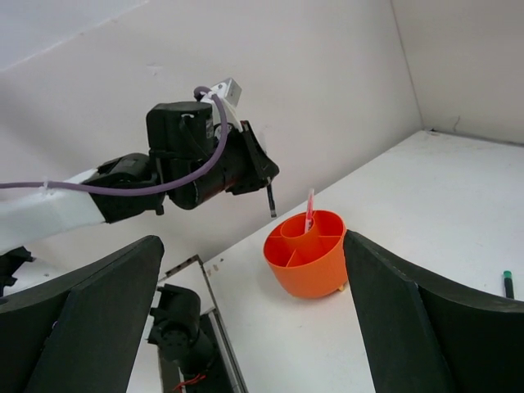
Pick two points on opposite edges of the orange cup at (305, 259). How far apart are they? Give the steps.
Physical size ≈ 14.3 cm
Edge pixels: (303, 213), (307, 297)
Size in pixels = √((307 - 303)² + (297 - 213)²) = 84 px
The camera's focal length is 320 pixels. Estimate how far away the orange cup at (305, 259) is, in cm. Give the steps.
Distance = focal length × physical size / size in pixels = 320 × 14.3 / 84 = 54.5 cm
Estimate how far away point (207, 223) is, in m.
0.813
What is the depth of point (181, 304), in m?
0.480
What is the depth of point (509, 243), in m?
0.483
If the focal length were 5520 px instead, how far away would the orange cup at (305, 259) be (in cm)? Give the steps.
Distance = focal length × physical size / size in pixels = 5520 × 14.3 / 84 = 939.7 cm
